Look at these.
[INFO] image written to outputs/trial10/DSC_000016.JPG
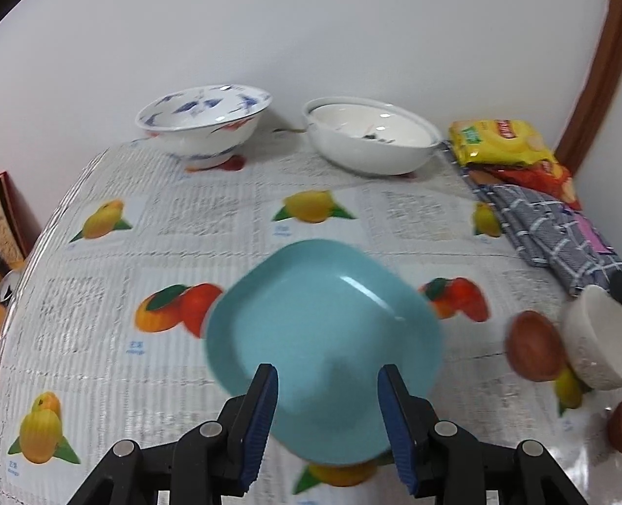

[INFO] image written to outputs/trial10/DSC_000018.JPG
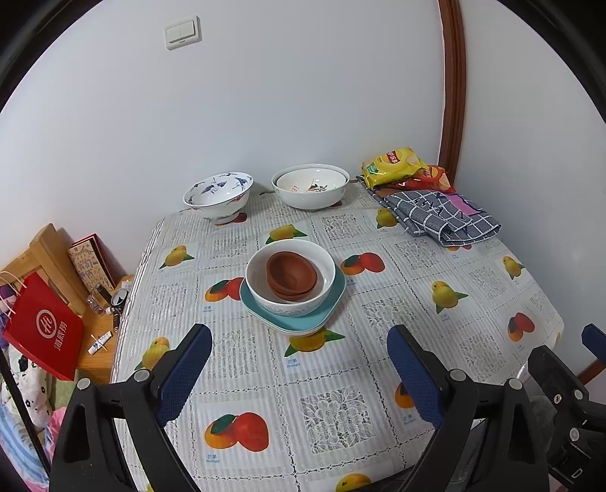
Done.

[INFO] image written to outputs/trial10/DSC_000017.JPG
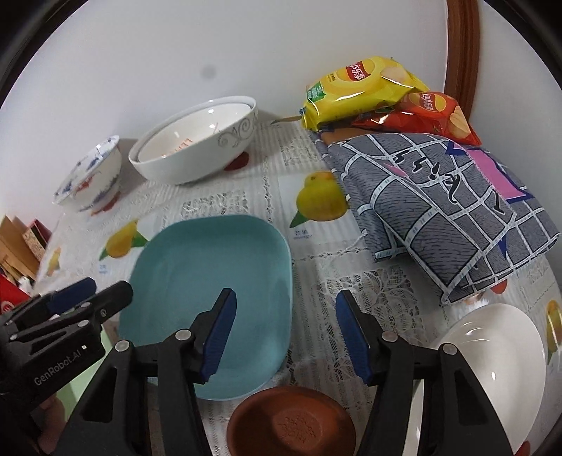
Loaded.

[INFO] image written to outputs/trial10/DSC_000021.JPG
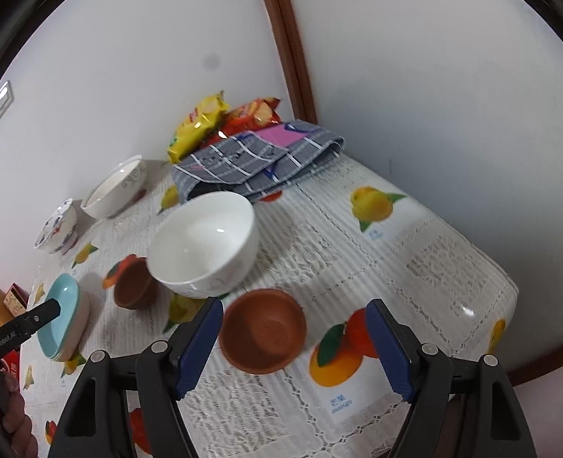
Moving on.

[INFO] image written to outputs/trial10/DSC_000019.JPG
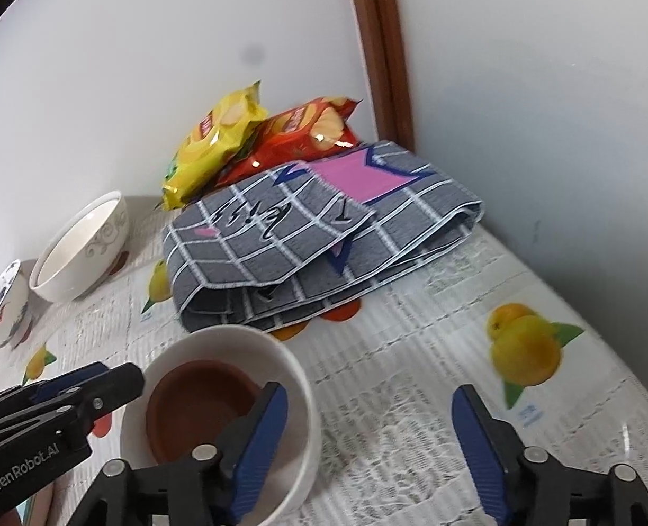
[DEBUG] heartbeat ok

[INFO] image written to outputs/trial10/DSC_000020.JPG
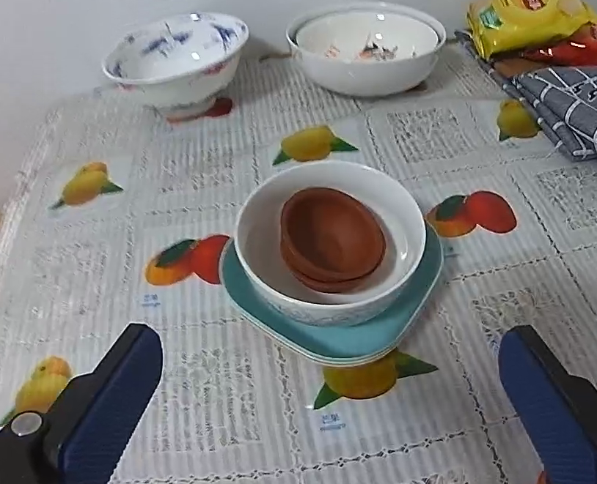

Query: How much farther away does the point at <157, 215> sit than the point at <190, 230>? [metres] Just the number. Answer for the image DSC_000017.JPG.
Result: 0.045
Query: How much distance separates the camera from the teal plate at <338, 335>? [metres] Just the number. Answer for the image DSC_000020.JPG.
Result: 0.281
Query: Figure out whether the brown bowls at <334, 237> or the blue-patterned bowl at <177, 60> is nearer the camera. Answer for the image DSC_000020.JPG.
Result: brown bowls
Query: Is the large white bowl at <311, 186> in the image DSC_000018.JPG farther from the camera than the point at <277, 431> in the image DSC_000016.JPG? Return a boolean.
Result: true
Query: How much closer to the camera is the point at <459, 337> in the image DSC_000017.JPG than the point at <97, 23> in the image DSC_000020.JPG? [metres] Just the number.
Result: 0.453
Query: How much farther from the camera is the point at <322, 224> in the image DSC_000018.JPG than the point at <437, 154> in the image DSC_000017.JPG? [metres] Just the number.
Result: 0.334
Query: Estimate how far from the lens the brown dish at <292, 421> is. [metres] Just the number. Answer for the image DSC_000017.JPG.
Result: 0.099
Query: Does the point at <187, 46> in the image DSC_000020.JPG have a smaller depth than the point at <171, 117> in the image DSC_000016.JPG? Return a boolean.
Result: false
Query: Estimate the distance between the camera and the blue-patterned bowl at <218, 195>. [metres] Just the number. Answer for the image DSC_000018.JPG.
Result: 0.593
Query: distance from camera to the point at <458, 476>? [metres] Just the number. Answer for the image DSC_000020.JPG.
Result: 0.241
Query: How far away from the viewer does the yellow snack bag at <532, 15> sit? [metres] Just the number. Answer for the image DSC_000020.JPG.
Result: 0.488
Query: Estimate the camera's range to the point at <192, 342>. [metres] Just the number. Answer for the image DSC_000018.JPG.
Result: 0.092
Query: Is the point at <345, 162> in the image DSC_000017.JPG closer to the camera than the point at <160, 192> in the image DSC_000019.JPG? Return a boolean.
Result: true
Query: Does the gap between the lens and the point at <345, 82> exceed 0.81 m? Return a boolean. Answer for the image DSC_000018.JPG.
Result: false
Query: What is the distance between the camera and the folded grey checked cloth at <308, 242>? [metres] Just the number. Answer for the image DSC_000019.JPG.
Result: 0.266
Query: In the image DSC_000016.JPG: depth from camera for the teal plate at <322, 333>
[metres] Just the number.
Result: 0.210
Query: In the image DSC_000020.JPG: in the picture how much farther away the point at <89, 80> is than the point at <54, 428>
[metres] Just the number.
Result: 0.512
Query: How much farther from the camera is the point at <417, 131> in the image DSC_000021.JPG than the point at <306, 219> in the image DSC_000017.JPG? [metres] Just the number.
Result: 0.128
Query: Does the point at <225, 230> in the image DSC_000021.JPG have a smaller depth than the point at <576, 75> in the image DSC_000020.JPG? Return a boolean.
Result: true
